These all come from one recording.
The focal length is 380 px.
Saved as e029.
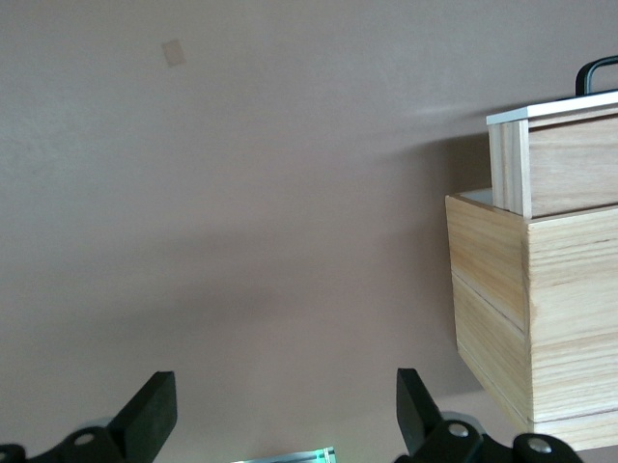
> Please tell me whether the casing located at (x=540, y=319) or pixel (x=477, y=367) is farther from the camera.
pixel (x=477, y=367)
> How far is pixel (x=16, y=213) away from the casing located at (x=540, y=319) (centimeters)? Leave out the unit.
65.9
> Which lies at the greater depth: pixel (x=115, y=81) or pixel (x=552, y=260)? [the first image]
pixel (x=115, y=81)
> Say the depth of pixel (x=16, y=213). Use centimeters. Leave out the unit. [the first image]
51.9
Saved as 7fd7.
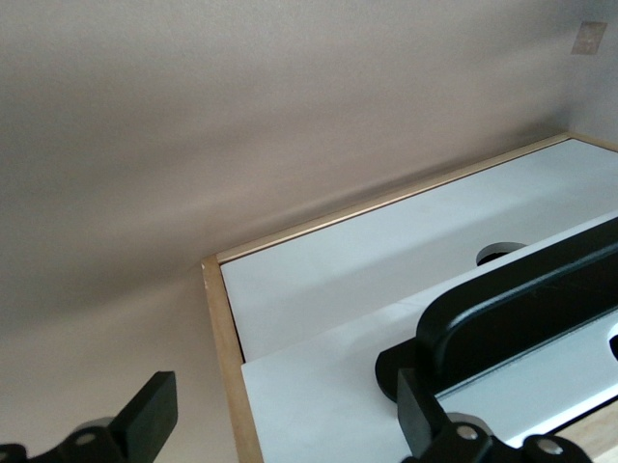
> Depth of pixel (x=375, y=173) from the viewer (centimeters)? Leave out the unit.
29.6
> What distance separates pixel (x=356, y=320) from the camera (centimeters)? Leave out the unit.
20.8
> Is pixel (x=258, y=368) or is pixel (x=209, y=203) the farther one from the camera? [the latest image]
pixel (x=209, y=203)
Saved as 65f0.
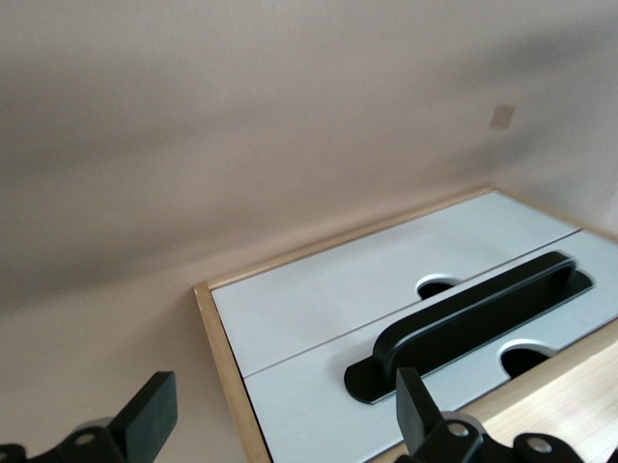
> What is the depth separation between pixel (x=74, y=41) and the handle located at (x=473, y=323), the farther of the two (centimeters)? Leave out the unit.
4.3
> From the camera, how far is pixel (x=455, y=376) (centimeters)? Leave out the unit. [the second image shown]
16.5
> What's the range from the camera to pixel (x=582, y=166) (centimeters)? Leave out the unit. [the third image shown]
51.5
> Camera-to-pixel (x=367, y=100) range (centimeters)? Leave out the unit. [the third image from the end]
49.7
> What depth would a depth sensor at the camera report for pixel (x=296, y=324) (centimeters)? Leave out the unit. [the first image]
57.3
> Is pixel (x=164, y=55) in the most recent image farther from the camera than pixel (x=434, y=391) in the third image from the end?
No
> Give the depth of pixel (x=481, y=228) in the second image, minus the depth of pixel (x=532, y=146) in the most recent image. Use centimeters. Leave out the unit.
-18.7
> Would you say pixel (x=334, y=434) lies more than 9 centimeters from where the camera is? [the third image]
Yes
